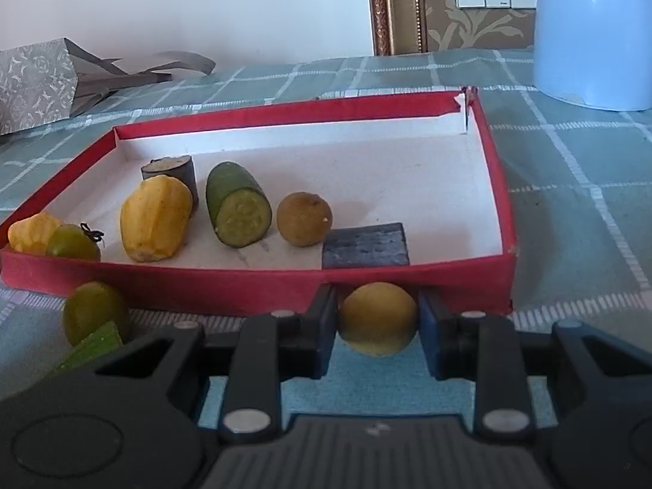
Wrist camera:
Prompt: Would the small round yellow fruit @ (378, 317) need a longer hook than the large yellow pepper-like fruit @ (155, 218) to pull it in to the camera?
a. yes
b. no
Response: b

Prompt: Which direction, right or left, should a viewer glance to move from the small round yellow fruit @ (378, 317) over to the large yellow pepper-like fruit @ (155, 218) in this picture?
a. right
b. left
Response: b

Prompt: In a left-right flipped copy of this picture, which side would the cut cucumber be on relative to the small round yellow fruit @ (378, 317), right or left?
a. left
b. right
Response: b

